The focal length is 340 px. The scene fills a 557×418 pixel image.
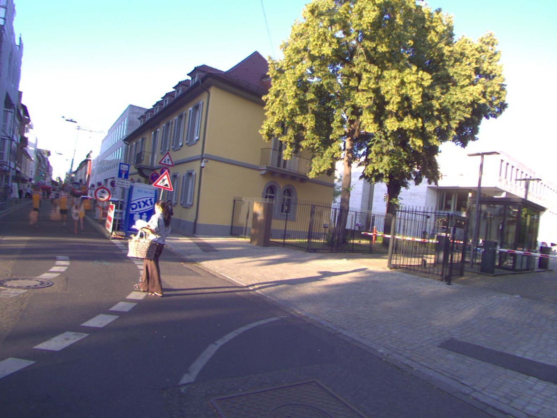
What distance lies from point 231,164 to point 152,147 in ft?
44.2

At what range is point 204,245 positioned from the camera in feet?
46.7

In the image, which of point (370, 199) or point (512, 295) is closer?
point (512, 295)

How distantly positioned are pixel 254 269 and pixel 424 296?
180 inches

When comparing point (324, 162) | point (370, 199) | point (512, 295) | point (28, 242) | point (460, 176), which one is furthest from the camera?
point (370, 199)

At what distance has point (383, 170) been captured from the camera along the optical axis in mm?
19447

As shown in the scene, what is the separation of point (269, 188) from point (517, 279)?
13.8m

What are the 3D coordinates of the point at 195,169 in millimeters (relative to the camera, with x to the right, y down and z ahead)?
(-4624, -2130, 19417)

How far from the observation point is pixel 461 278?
36.5 ft

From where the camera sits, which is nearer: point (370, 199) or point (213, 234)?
point (213, 234)

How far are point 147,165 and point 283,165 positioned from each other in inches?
567

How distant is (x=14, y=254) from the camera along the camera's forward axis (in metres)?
8.17

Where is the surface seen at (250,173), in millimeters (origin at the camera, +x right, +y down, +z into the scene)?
(-1649, -1989, 20129)

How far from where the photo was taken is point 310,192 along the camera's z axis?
77.7 ft

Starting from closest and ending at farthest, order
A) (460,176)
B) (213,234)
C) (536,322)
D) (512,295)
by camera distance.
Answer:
1. (536,322)
2. (512,295)
3. (213,234)
4. (460,176)

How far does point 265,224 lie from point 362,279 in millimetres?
6791

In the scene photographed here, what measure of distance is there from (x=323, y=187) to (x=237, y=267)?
15.6 meters

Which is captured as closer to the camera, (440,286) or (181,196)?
(440,286)

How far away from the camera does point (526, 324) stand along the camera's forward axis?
6.13m

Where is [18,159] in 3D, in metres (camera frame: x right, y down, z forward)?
(-39.70, -7.22, 54.44)

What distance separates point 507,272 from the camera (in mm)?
13562

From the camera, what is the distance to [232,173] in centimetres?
1930

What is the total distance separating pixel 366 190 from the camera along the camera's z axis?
62.5 meters
